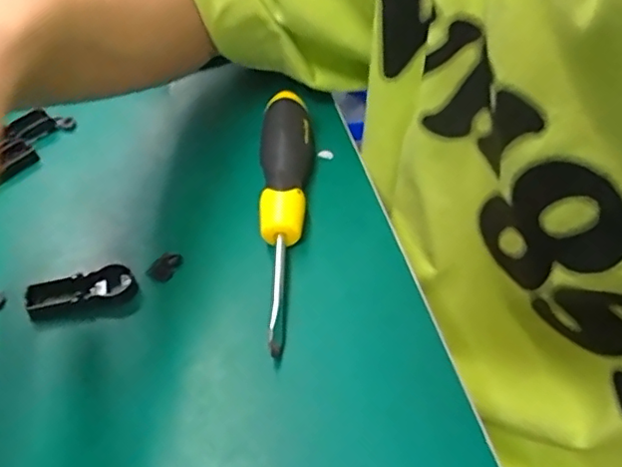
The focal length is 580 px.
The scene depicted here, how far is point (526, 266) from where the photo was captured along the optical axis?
0.994 feet

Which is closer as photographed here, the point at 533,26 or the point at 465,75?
the point at 533,26

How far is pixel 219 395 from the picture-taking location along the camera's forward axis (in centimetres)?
28.1

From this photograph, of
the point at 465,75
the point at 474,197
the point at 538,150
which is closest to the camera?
the point at 538,150

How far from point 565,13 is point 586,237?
0.309 feet

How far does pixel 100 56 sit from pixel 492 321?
0.26 m

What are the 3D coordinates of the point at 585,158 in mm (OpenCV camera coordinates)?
(114, -31, 242)

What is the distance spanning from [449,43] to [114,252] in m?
0.21

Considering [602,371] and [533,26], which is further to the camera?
[602,371]

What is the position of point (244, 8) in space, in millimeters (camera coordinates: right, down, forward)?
(-38, -129, 335)

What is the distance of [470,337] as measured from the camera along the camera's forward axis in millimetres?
365

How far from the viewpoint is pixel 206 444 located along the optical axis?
0.26m

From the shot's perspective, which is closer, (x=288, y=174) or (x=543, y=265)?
(x=543, y=265)

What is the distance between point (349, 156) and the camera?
382mm

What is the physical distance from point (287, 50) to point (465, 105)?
11.9cm

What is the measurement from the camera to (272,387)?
27.8cm

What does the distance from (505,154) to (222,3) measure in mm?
176

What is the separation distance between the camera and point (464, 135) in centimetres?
31.8

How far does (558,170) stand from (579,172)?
0.01 metres

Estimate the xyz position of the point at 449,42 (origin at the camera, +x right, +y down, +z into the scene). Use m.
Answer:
(0.068, -0.093, 0.286)

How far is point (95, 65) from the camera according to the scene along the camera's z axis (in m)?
0.25

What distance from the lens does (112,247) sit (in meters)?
0.33

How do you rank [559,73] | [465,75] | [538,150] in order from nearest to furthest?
[559,73] < [538,150] < [465,75]
